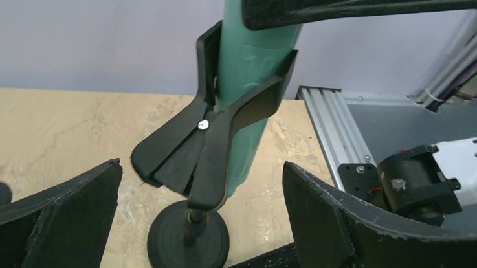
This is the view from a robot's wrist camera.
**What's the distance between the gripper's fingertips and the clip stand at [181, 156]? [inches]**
1.5 in.

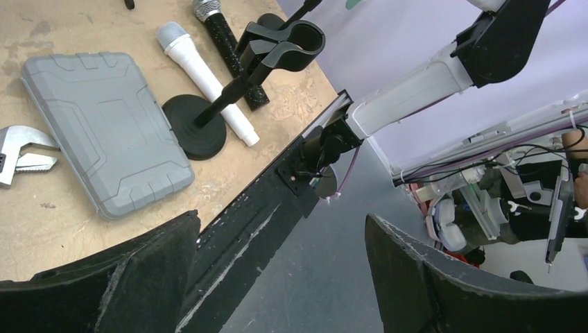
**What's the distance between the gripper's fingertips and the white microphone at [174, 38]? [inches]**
16.4 in.

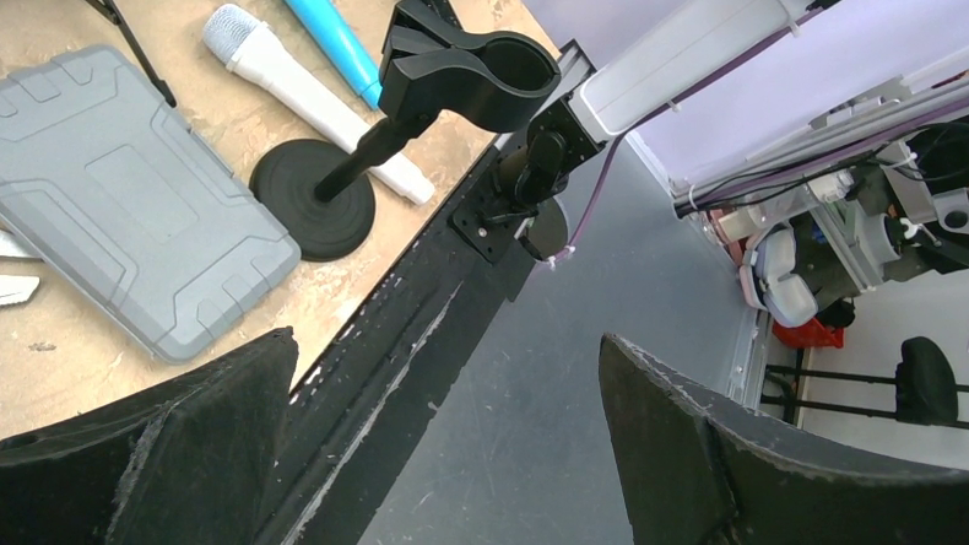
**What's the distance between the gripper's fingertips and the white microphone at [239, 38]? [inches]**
14.6 in.

